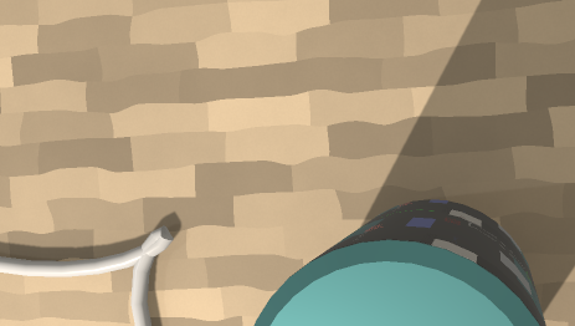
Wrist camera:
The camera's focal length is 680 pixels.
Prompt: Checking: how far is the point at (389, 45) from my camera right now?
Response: 10 inches

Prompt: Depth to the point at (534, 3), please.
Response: 9 inches

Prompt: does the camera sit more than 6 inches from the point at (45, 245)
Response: yep

